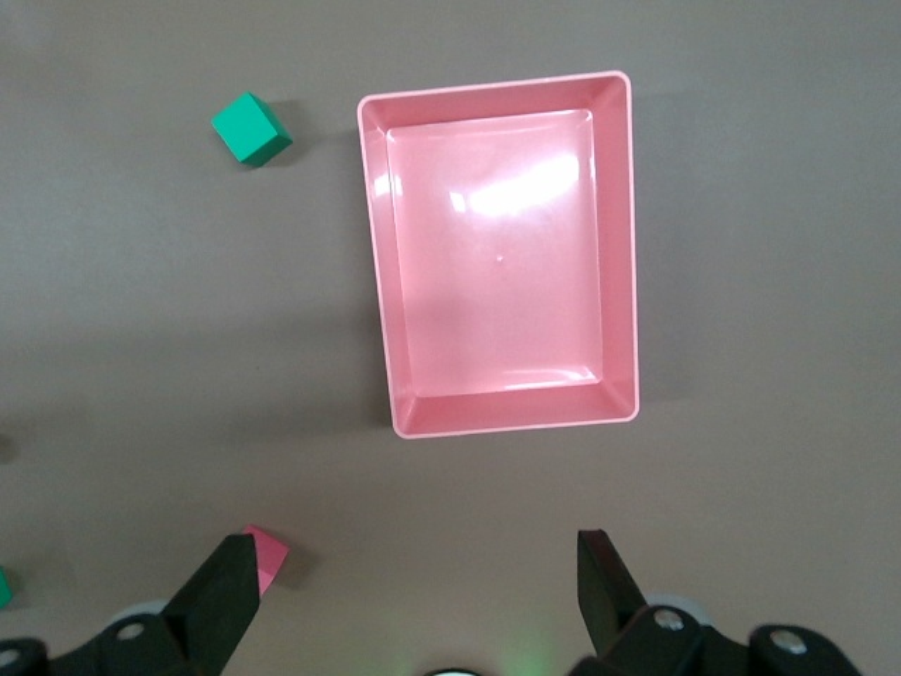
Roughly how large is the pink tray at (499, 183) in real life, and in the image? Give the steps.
Actual size: about 32.5 cm
Opposite edges: (492, 85), (526, 427)
Size in the image = sqrt((526 - 492)^2 + (427 - 85)^2) = 344 px
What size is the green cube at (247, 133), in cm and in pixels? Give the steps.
Actual size: about 5.5 cm
Opposite edges: (229, 147), (273, 114)
Size in the image = sqrt((273 - 229)^2 + (147 - 114)^2) = 55 px
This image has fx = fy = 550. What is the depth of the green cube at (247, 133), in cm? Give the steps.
Depth = focal length * actual size / size in the image = 550 * 5.5 / 55 = 55.0 cm
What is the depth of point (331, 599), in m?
0.690
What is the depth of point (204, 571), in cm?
12.7
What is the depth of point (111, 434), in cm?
65.1
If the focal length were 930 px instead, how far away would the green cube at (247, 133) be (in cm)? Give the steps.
Depth = focal length * actual size / size in the image = 930 * 5.5 / 55 = 93.0 cm
